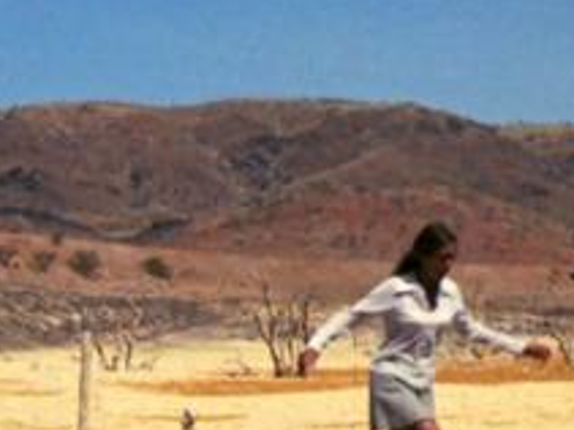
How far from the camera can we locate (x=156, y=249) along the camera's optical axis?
65.3 m

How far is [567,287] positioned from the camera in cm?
6423

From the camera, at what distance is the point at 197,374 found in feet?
119

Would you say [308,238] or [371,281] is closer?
[371,281]

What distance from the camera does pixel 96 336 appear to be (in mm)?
44026

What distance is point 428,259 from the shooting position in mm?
8632

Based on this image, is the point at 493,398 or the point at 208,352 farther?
the point at 208,352

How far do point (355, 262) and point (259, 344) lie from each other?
805 inches

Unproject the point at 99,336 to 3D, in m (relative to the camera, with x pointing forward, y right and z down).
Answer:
(42.40, -4.38, 2.84)

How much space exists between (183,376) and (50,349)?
398 inches

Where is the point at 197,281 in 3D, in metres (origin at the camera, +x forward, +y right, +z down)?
(61.32, -3.04, 2.28)

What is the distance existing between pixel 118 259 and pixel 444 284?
52208 mm

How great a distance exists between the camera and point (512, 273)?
217 feet

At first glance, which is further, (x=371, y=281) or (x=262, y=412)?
(x=371, y=281)

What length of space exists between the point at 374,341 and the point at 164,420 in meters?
23.2

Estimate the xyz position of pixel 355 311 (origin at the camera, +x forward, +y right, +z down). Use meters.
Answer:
(8.56, 0.33, 0.47)

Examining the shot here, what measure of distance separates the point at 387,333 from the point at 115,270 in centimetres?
5078

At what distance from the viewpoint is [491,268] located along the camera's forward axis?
219 ft

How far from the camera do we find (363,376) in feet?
112

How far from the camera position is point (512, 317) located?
2080 inches

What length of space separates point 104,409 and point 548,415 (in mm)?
6573

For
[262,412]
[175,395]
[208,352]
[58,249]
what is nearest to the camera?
[262,412]

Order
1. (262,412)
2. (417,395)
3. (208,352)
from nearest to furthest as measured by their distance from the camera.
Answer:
(417,395) → (262,412) → (208,352)
